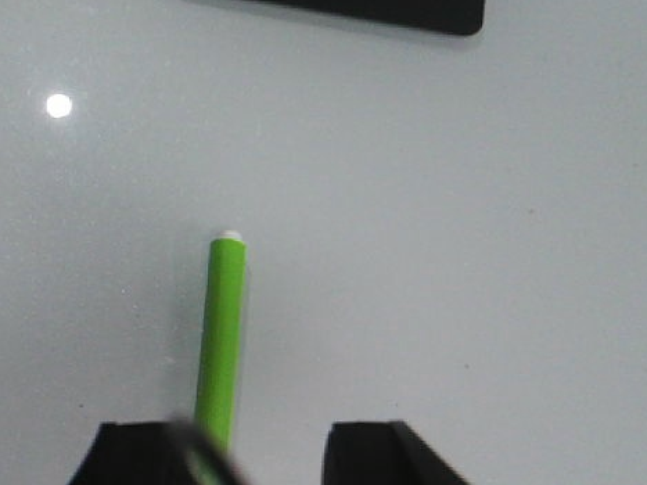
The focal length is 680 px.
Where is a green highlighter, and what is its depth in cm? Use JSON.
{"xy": [222, 318], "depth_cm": 29.8}
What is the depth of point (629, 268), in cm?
32.7
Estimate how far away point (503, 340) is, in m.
0.314
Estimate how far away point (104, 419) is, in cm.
29.4
